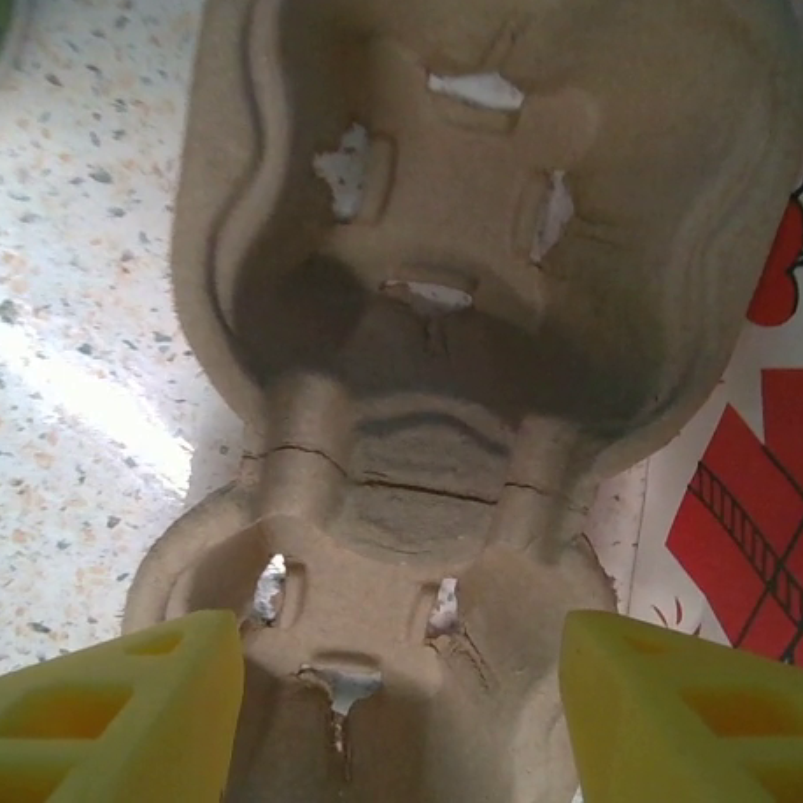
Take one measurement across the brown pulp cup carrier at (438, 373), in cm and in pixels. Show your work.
True size ≈ 9.5 cm
Opposite edges: (191, 342), (696, 407)
Apparent size = √((696 - 191)² + (407 - 342)²) = 509 px
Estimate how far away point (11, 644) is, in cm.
18.1
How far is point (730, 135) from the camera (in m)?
0.122
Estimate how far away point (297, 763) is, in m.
0.173
